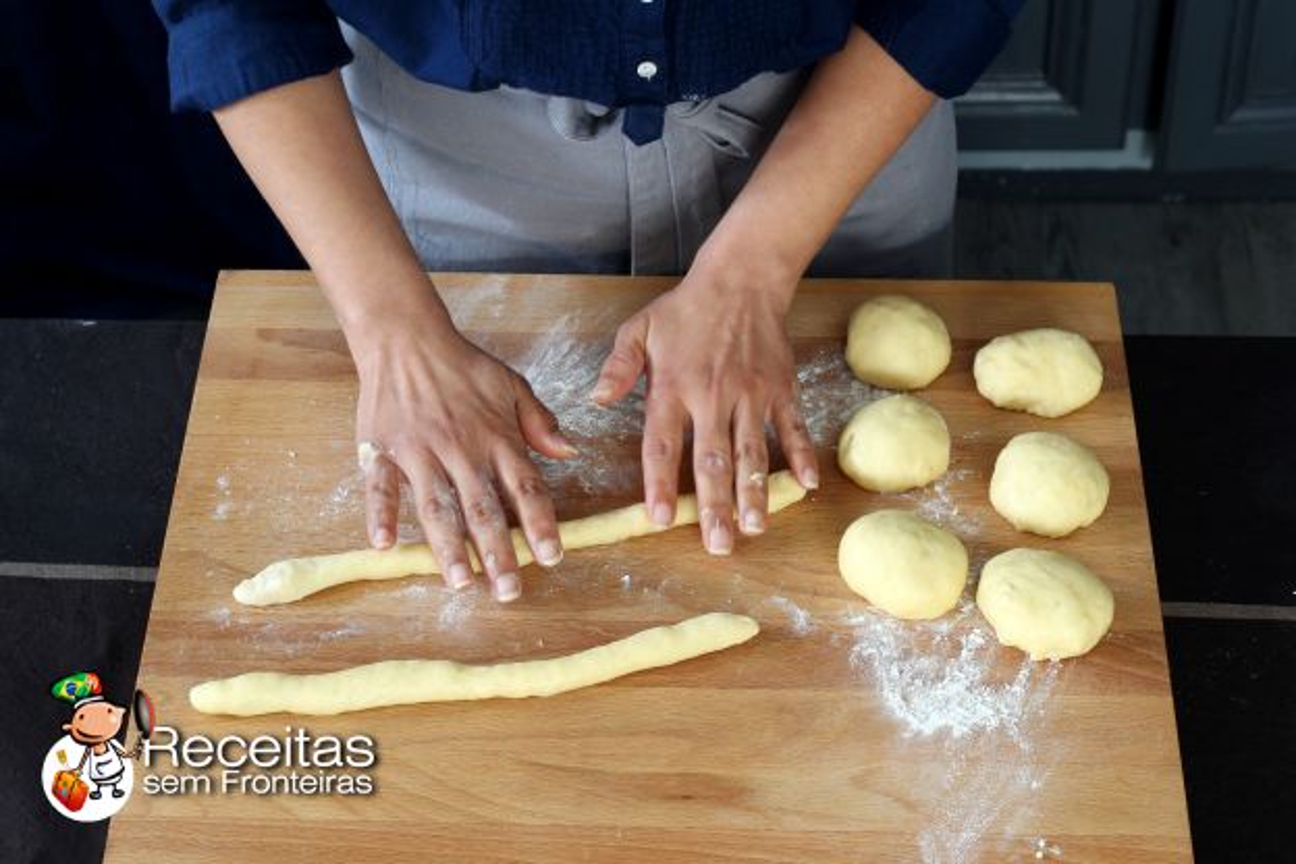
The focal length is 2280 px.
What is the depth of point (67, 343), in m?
1.446
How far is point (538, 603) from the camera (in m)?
1.238
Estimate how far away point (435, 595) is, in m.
1.244
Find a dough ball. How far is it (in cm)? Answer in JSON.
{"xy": [1039, 372], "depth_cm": 130.2}
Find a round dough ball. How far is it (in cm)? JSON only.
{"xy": [904, 563], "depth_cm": 120.5}
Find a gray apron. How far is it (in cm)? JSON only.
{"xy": [613, 181], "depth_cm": 138.0}
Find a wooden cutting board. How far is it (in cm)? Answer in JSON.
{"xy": [682, 730], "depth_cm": 118.1}
